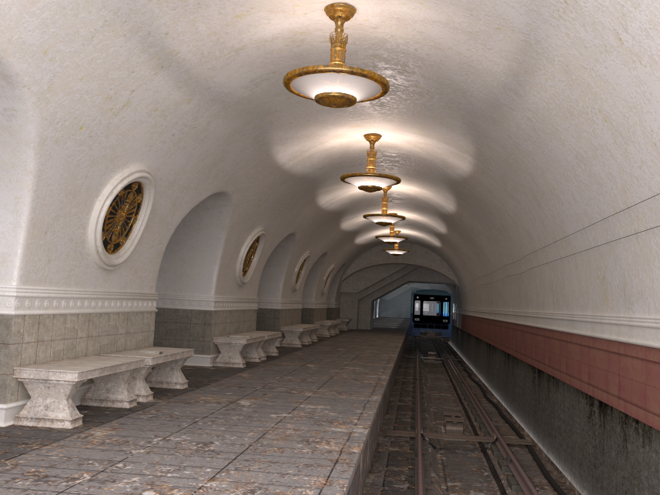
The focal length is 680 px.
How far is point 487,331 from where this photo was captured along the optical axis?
63.8 feet

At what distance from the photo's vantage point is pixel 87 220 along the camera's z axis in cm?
720

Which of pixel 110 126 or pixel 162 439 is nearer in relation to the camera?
pixel 162 439

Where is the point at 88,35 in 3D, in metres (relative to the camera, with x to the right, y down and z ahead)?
(-1.92, -1.69, 5.49)

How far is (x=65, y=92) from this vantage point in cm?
581

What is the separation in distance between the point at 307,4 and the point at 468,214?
9.47m

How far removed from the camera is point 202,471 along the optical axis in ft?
15.8

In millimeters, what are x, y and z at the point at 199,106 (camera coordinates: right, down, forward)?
(-1481, -1606, 7817)

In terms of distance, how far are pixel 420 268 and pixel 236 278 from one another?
66.1 feet

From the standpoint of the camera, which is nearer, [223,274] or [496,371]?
[223,274]

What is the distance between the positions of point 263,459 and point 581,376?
4686 mm

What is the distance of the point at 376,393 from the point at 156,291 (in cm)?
487

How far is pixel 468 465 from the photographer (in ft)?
33.9

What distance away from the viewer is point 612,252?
6822 mm

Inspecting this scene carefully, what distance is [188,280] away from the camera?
39.9ft

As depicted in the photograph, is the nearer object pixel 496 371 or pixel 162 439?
pixel 162 439

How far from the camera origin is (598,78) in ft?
17.2

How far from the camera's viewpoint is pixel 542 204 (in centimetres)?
905

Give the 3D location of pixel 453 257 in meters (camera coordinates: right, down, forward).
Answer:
(4.59, 0.37, 25.16)

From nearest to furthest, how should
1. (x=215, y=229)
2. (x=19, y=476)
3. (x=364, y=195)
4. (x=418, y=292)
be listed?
(x=19, y=476) → (x=215, y=229) → (x=364, y=195) → (x=418, y=292)

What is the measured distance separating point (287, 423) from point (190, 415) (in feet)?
3.35

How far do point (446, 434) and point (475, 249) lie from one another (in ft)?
24.8

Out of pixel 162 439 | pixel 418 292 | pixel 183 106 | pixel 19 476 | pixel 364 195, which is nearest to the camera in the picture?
pixel 19 476
